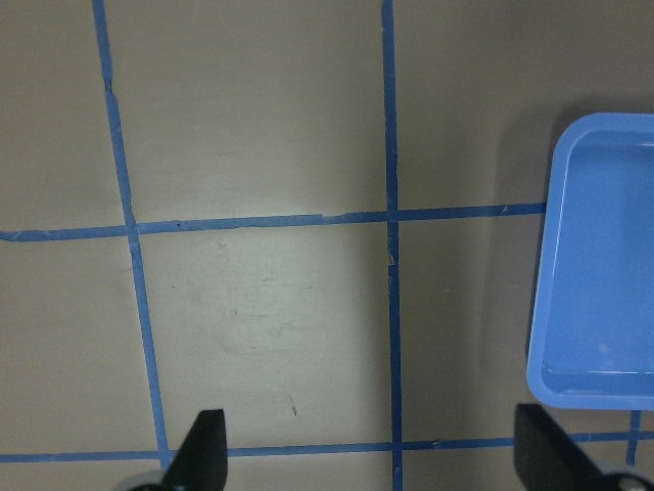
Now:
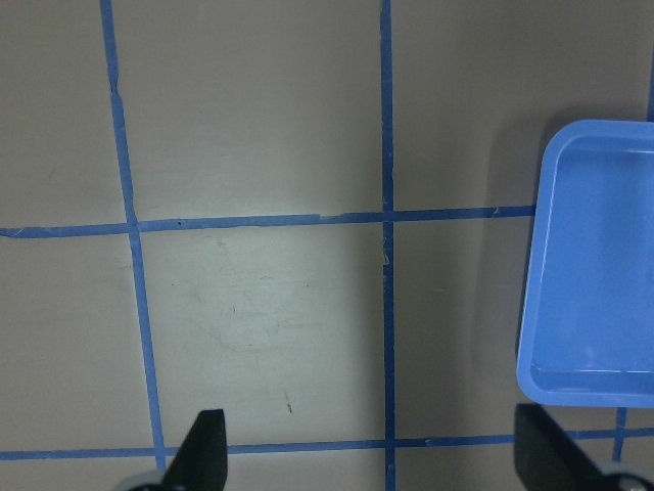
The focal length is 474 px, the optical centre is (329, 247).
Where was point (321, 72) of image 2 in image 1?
[321, 66]
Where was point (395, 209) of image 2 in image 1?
[400, 208]
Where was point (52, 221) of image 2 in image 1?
[50, 224]
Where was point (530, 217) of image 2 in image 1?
[541, 215]
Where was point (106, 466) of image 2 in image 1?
[111, 469]
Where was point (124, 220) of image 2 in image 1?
[122, 222]
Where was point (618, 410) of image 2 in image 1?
[632, 413]
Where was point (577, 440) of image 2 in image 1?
[589, 442]
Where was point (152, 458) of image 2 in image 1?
[156, 461]
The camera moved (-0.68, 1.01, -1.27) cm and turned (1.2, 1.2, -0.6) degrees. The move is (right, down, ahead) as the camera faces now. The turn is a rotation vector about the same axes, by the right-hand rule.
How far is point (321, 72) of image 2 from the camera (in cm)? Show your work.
In image 1: (321, 66)
Lens distortion: small
With the camera's turn undone = (321, 66) rotated by (-1.2, -1.2, 0.6) degrees = (313, 77)
Shift in x = 313 − 321 = -8 px, too small to triangulate
Depth ≈ 41.8 cm
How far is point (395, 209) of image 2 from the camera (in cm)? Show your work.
In image 1: (400, 208)
Lens distortion: small
With the camera's turn undone = (400, 208) rotated by (-1.2, -1.2, 0.6) degrees = (390, 219)
Shift in y = 219 − 209 = 10 px
Pixels from centre = 219 − 247 = -28 px
Depth = (focal length × move down − pixels from centre × move ahead) / shift = (474 × 1.01 − (-28) × (-1.27)) / 10 = (478.74 − 35.56) / 10 = 443.18 / 10 = 44.3 cm
